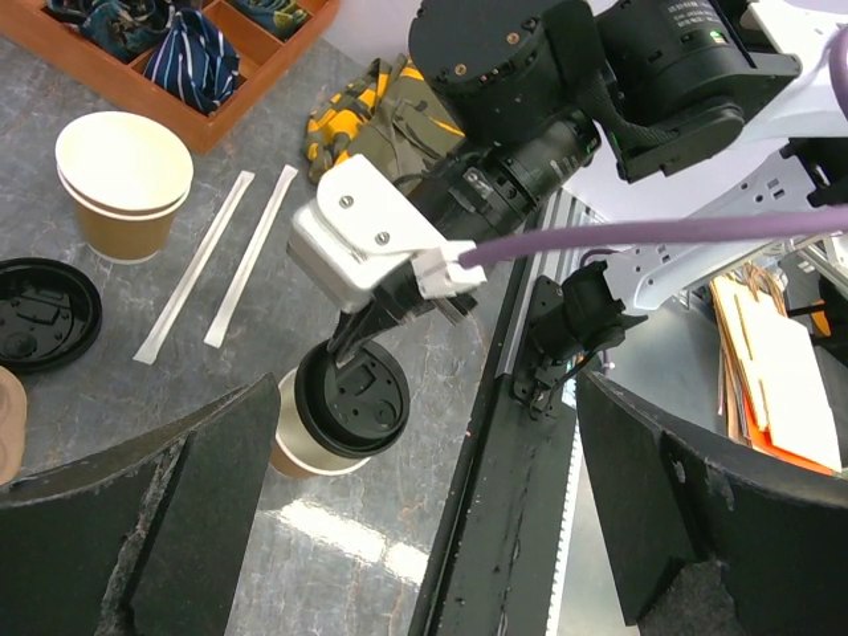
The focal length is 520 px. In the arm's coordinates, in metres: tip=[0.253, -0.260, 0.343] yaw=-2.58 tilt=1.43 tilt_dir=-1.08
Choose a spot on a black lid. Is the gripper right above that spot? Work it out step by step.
Black lid: at (51, 310)
Spot straight below the gripper: (239, 535)
Offset right in the picture ~ -0.171 m
Offset up in the picture ~ 0.148 m
Picture right, in the arm's axes = (cos(yaw), sin(yaw)) = (cos(-2.58), sin(-2.58)) = (-0.846, -0.533)
Picture up, in the arm's axes = (-sin(yaw), cos(yaw)) = (0.533, -0.846)
Move = offset right * picture right + offset up * picture up = -0.171 * (-0.846, -0.533) + 0.148 * (0.533, -0.846) = (0.224, -0.034) m
Target = tip + move = (0.253, -0.260) + (0.224, -0.034) = (0.477, -0.294) m
Length of the move = sqrt(0.224**2 + (-0.034)**2) = 0.227 m
Lined up (within 0.02 m)? 0.227 >= 0.02, so no
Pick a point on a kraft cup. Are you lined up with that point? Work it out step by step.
Kraft cup: at (298, 456)
Spot straight below the gripper: (239, 535)
Offset right in the picture ~ 0.018 m
Offset up in the picture ~ 0.042 m
Picture right, in the arm's axes = (cos(yaw), sin(yaw)) = (cos(-2.58), sin(-2.58)) = (-0.846, -0.533)
Picture up, in the arm's axes = (-sin(yaw), cos(yaw)) = (0.533, -0.846)
Move = offset right * picture right + offset up * picture up = 0.018 * (-0.846, -0.533) + 0.042 * (0.533, -0.846) = (0.007, -0.045) m
Target = tip + move = (0.253, -0.260) + (0.007, -0.045) = (0.260, -0.305) m
Length of the move = sqrt(0.007**2 + (-0.045)**2) = 0.046 m
Lined up (within 0.02 m)? 0.046 >= 0.02, so no
